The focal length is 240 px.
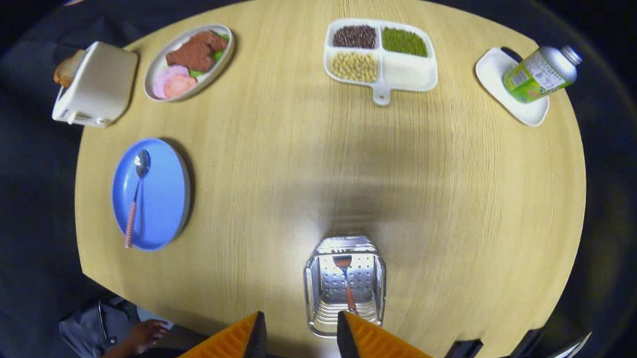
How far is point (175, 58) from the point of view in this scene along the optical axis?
353 mm

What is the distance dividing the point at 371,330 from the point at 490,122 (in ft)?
1.06

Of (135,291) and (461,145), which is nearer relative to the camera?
(461,145)

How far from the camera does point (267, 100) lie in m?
0.33

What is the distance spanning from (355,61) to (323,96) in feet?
0.25

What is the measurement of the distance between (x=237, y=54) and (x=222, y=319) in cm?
51.5

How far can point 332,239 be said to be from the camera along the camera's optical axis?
27.3 centimetres

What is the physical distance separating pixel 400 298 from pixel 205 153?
1.203ft

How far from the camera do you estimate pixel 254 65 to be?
339 mm

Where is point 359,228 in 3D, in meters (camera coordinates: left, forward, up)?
(-0.051, 0.290, -0.069)

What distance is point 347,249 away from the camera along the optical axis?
22.3 centimetres

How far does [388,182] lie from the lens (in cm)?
28.6

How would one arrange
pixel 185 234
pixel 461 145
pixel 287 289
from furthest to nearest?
1. pixel 185 234
2. pixel 287 289
3. pixel 461 145

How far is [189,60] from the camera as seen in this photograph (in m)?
0.35

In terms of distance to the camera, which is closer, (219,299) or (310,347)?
(310,347)

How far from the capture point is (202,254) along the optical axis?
334 millimetres

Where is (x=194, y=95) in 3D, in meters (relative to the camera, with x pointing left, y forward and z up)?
(0.204, 0.357, 0.173)

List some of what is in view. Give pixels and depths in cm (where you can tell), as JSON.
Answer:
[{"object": "blue plate", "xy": [161, 197], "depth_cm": 34.8}, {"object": "wire cutlery holder", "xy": [341, 283]}]
